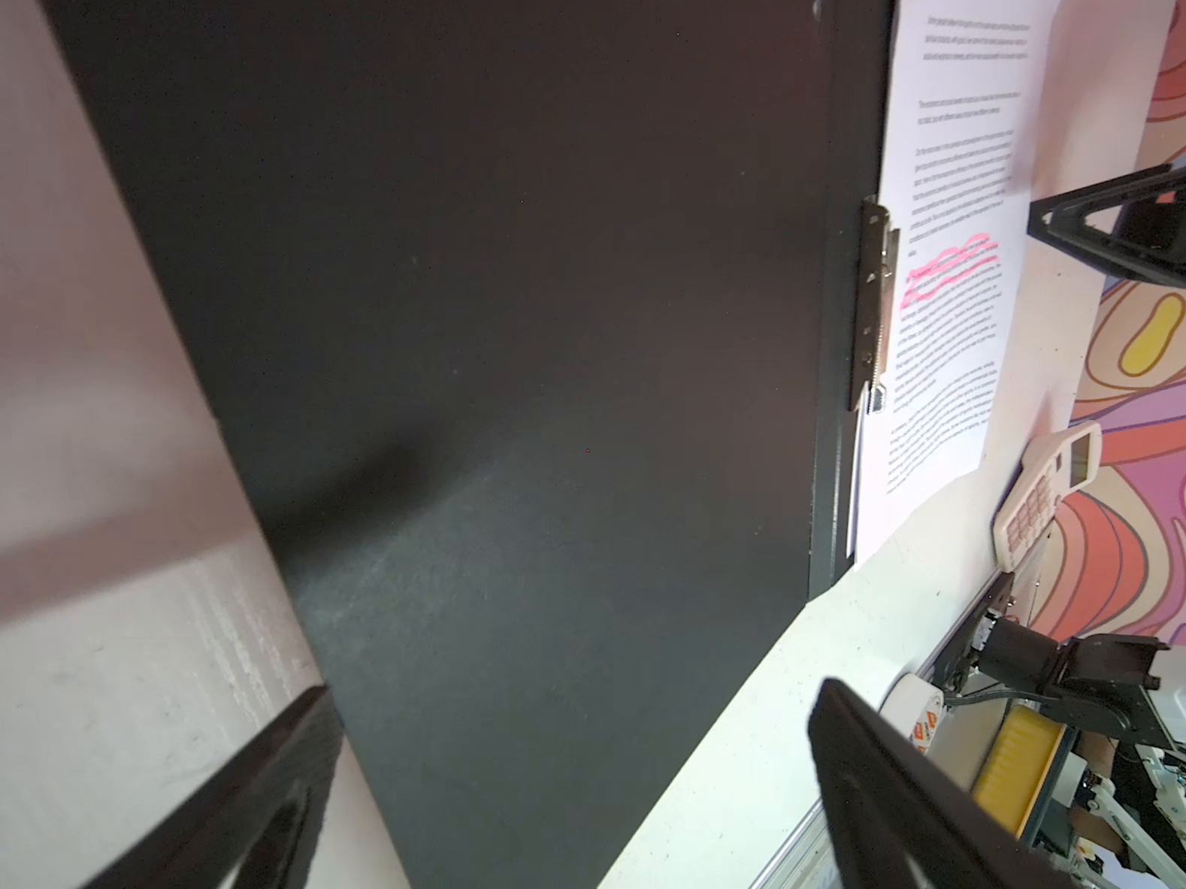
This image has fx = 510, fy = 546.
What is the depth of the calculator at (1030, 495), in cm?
50.3
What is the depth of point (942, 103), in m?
0.25
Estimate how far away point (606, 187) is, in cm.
13.8
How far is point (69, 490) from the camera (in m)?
0.09
